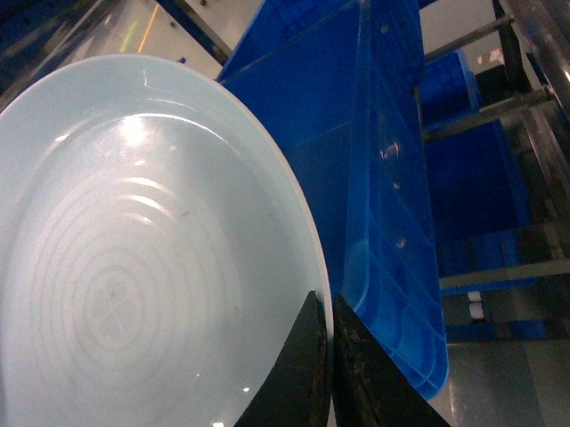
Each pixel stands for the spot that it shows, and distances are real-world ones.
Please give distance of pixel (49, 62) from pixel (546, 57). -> 797 mm
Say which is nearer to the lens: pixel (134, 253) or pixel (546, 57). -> Pixel (134, 253)
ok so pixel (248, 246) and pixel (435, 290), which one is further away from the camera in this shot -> Pixel (435, 290)
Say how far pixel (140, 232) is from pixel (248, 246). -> 46 mm
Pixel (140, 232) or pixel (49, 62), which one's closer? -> Pixel (140, 232)
